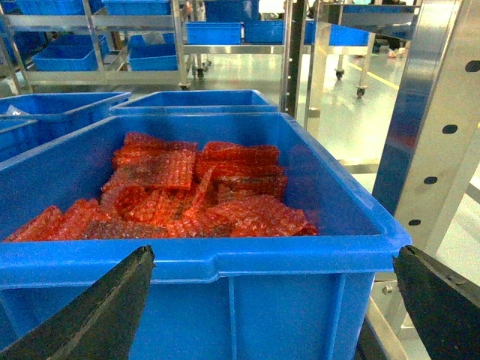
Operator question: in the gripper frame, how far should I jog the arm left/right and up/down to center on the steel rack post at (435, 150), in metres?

0.15 m to the right, 0.03 m down

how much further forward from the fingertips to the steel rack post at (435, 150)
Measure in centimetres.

17 cm

